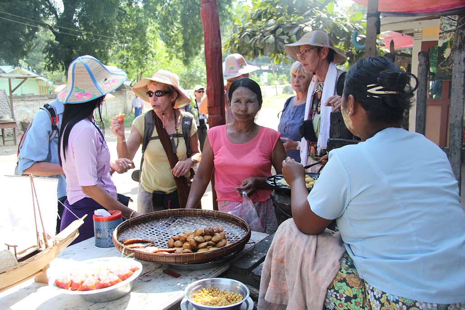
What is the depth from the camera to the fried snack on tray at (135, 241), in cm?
192.3
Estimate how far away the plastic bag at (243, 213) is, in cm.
251.4
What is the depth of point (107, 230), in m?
2.066
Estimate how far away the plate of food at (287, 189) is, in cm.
238.3
